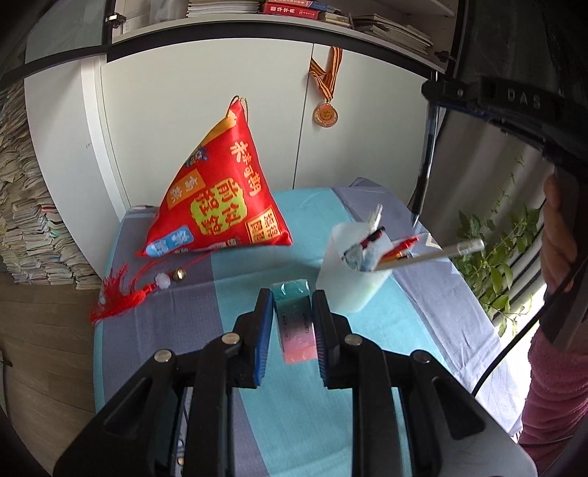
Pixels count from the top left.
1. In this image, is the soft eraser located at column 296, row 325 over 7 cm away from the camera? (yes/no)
Yes.
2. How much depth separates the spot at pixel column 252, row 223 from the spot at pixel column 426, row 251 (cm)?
~8.6 cm.
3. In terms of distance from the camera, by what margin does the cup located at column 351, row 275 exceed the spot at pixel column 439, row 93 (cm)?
~9.6 cm.
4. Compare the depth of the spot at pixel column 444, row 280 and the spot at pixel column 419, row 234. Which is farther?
The spot at pixel column 419, row 234.
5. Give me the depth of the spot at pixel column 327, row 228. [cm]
~38.0 cm.
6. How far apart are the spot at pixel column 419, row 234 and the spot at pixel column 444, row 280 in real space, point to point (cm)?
~11.2 cm.
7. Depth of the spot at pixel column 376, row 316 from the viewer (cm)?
~27.2 cm.
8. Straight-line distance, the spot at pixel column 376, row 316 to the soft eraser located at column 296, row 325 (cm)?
~19.3 cm.
